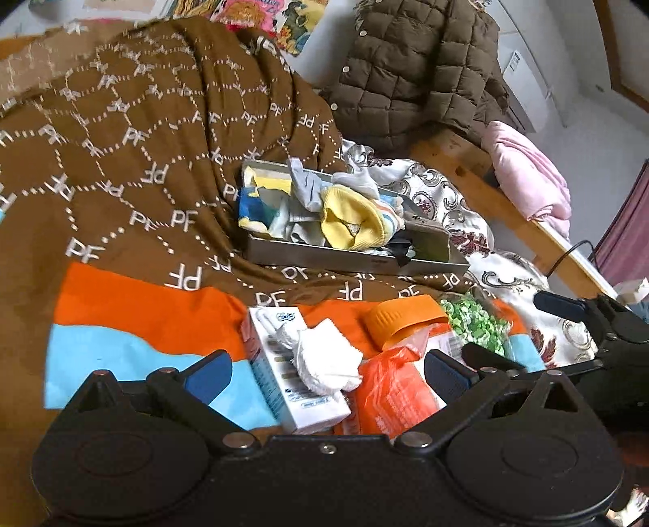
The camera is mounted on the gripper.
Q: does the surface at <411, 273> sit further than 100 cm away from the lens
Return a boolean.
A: false
